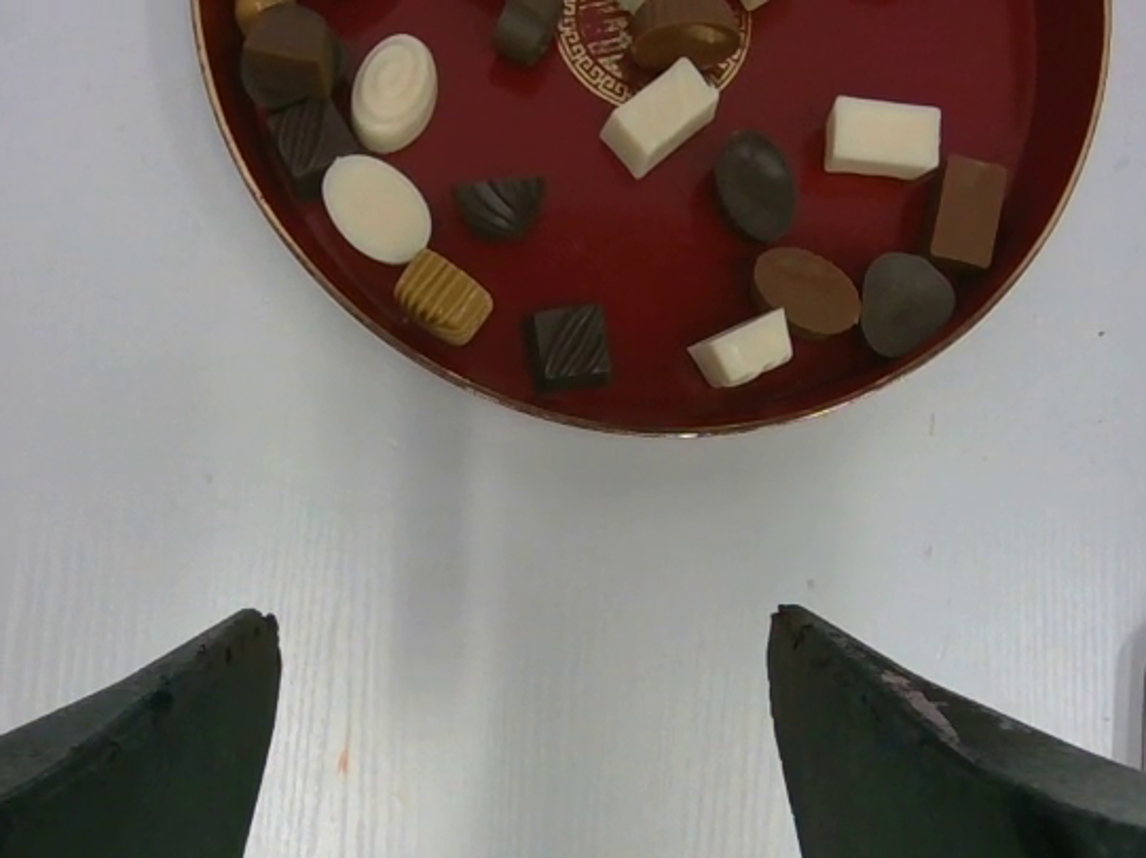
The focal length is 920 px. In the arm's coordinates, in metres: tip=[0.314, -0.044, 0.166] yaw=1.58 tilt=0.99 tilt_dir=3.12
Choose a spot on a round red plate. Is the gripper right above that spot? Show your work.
Round red plate: at (1028, 85)
Going straight down, the gripper lands at: (504, 614)
Offset right in the image ≈ 0.187 m
Offset up in the image ≈ 0.184 m
Image right, in the arm's axes = (cos(yaw), sin(yaw)) = (cos(1.58), sin(1.58)) = (-0.009, 1.000)
Image up, in the arm's axes = (-sin(yaw), cos(yaw)) = (-1.000, -0.009)
Move = offset right × image right + offset up × image up = 0.187 × (-0.009, 1.000) + 0.184 × (-1.000, -0.009) = (-0.186, 0.185) m
Target = tip + move = (0.314, -0.044) + (-0.186, 0.185) = (0.128, 0.141) m
Distance to move = √((-0.186)² + 0.185²) = 0.262 m
Lined up (within 0.02 m)? 0.262 ≥ 0.02, so no
